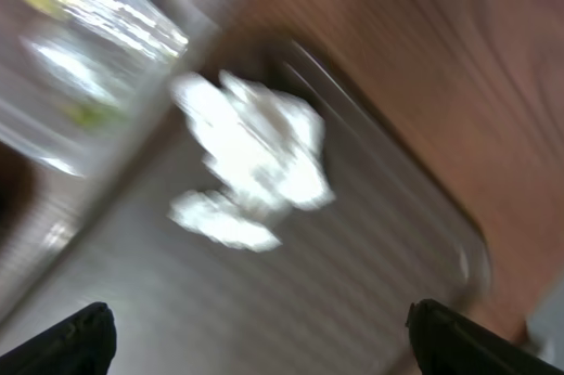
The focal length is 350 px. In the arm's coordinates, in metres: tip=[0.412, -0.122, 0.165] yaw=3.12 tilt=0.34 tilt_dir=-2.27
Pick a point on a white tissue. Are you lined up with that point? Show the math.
White tissue: at (255, 126)
Where the gripper would land: (208, 197)
Offset right in the image ≈ 0.029 m
Offset up in the image ≈ 0.052 m
Image right, in the arm's axes = (cos(yaw), sin(yaw)) = (cos(3.12), sin(3.12)) = (-1.000, 0.022)
Image up, in the arm's axes = (-sin(yaw), cos(yaw)) = (-0.022, -1.000)
Move = offset right * image right + offset up * image up = 0.029 * (-1.000, 0.022) + 0.052 * (-0.022, -1.000) = (-0.030, -0.051) m
Target = tip + move = (0.412, -0.122) + (-0.030, -0.051) = (0.382, -0.173) m
Distance to move = sqrt((-0.030)^2 + (-0.051)^2) = 0.059 m
Lined up (within 0.02 m)? 0.059 >= 0.02, so no
